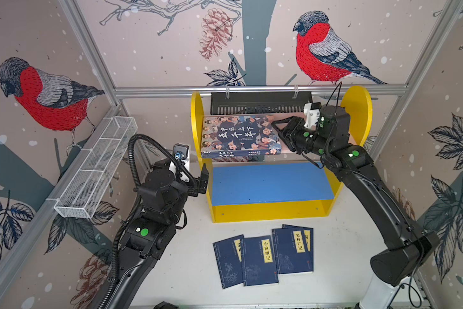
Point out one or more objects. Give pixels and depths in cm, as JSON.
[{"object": "white wire mesh basket", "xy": [83, 195], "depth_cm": 71.5}]
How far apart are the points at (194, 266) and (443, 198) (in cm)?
90.8
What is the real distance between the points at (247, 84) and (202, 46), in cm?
21.8
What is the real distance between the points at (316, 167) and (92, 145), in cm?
74.5
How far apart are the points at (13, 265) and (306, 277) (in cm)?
82.9
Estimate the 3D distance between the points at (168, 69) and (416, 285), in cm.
123.4
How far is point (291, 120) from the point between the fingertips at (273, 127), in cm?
8.6
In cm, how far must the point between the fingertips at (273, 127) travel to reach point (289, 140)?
10.0
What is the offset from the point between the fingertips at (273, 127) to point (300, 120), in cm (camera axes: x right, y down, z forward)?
5.9, 0.3, -9.6
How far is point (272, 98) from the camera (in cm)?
94.9
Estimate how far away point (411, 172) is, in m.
0.933
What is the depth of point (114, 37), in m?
0.805
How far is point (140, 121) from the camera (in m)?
1.066
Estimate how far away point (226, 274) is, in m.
0.856
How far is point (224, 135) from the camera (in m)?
0.707
